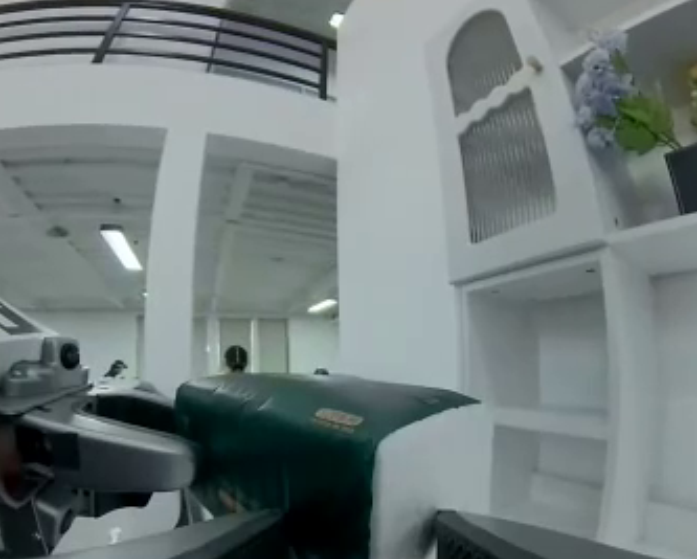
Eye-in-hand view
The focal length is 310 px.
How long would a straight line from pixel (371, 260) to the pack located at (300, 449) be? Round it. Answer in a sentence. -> The estimated distance from the pack located at (300, 449) to pixel (371, 260) is 140 cm.
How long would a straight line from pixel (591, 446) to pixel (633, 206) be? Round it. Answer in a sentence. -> The estimated distance from pixel (633, 206) to pixel (591, 446) is 49 cm.
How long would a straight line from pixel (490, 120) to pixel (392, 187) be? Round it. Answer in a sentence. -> The estimated distance from pixel (392, 187) to pixel (490, 120) is 83 cm.
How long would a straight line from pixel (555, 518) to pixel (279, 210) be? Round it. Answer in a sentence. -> The estimated distance from pixel (279, 210) to pixel (555, 518) is 299 cm.
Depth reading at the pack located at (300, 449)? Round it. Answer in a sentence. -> The pack located at (300, 449) is at a depth of 9 cm.
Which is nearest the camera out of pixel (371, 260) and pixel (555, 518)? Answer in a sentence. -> For pixel (371, 260) versus pixel (555, 518), closer to the camera is pixel (555, 518).
